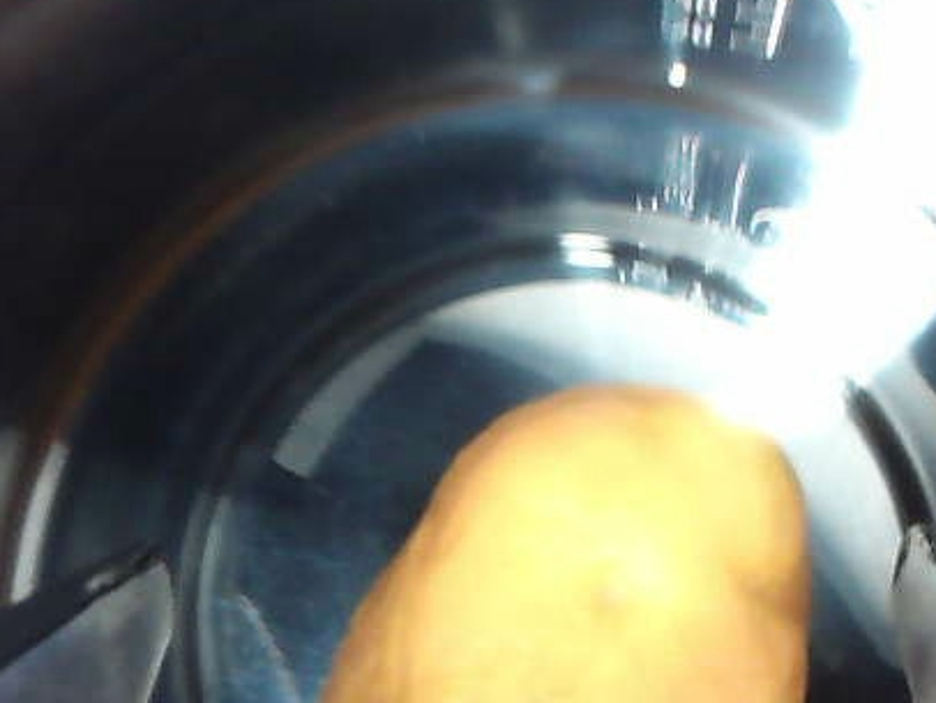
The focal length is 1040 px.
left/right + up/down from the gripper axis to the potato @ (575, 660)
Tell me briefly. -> Translate 0.5 cm right and 0.2 cm down.
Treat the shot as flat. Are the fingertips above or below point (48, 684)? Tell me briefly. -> In the shot, the fingertips are above point (48, 684).
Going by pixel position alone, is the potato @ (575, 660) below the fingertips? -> Yes.
